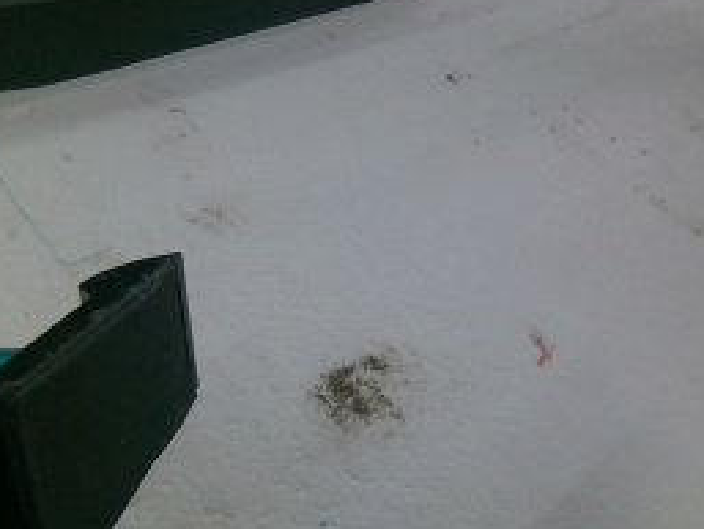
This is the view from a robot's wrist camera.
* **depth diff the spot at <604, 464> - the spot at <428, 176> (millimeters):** -70
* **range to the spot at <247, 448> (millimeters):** 148
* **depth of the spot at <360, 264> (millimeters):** 190
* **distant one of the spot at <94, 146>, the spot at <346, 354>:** spot at <94, 146>
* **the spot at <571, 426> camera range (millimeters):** 159
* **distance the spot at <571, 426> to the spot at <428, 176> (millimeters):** 105
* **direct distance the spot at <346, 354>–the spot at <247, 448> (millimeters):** 36
